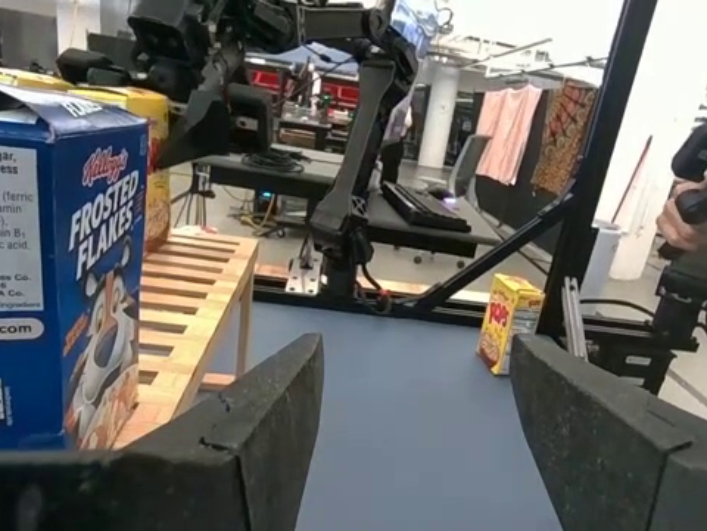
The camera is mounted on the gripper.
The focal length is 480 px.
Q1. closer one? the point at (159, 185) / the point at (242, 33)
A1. The point at (159, 185).

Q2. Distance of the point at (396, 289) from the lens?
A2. 841mm.

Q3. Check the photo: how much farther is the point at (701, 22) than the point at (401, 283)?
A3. 2825mm.

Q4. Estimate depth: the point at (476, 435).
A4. 505mm.

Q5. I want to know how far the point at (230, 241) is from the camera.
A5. 463mm.

